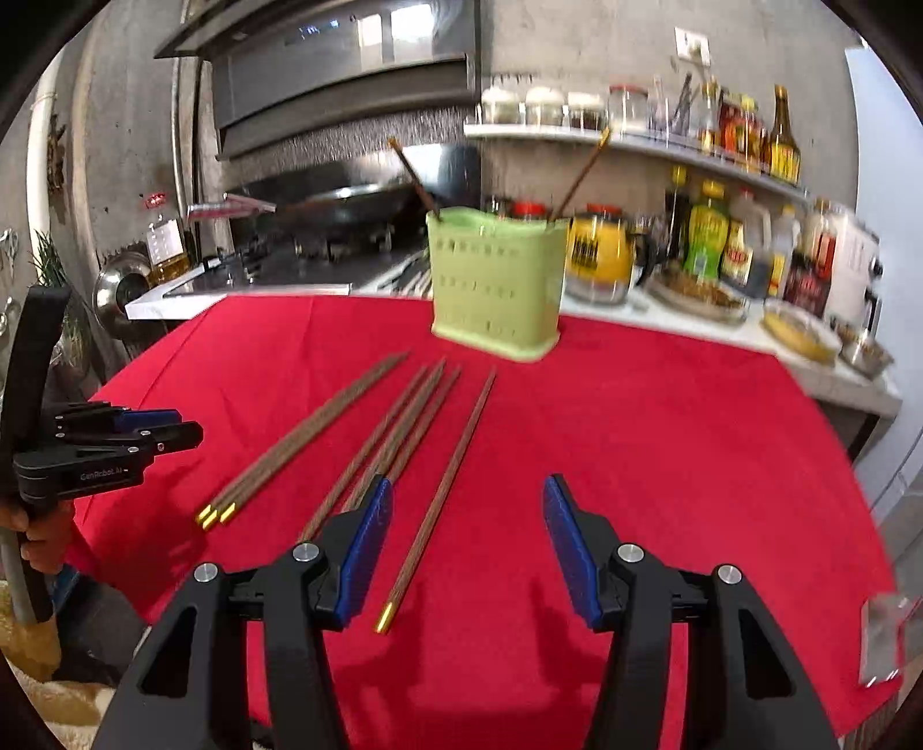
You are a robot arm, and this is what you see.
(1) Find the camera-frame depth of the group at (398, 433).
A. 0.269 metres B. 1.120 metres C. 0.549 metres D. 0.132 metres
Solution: A.
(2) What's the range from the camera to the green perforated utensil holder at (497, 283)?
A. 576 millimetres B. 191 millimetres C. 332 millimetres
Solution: C.
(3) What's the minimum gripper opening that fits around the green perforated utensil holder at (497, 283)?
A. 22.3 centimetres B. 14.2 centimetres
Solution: B.
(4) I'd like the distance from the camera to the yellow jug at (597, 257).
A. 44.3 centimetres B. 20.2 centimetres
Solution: A.
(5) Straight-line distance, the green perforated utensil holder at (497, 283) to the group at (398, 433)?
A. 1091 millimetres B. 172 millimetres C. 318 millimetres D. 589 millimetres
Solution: B.
